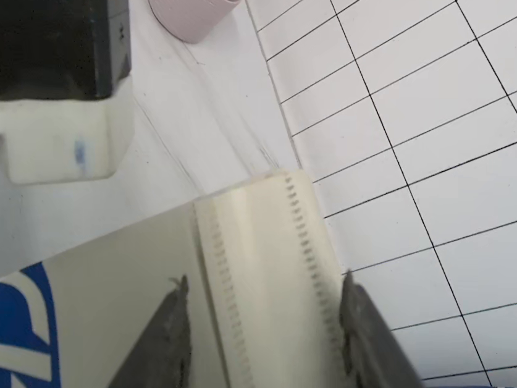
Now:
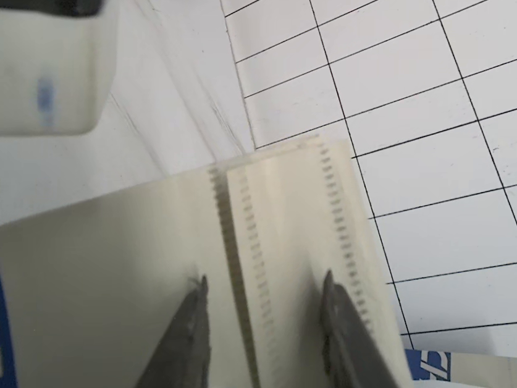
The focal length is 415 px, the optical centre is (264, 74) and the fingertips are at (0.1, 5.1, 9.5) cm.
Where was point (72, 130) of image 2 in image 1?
[99, 175]
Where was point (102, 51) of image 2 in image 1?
[116, 119]
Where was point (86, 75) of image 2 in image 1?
[105, 137]
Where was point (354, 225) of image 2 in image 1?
[318, 246]
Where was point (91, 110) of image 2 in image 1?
[111, 160]
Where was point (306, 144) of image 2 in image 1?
[273, 173]
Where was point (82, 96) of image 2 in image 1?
[103, 151]
